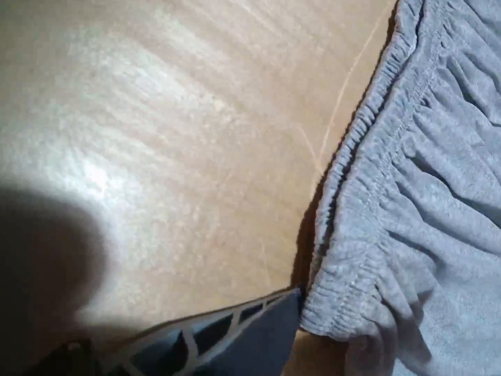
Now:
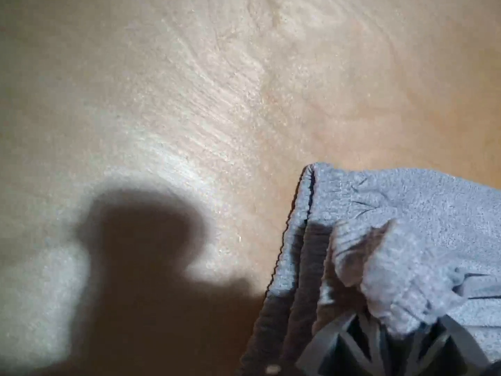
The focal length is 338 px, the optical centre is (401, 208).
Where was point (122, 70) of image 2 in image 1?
out of view
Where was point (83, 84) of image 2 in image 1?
out of view
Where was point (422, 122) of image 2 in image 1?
out of view
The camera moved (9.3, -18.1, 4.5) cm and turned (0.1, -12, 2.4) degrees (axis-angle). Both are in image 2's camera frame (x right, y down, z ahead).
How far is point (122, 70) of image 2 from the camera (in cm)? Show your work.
In image 1: out of view, so can't triangulate
Depth by eye ~ 11.1 cm
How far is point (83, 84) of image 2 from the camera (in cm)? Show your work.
In image 1: out of view, so can't triangulate
Depth by eye ~ 10.2 cm
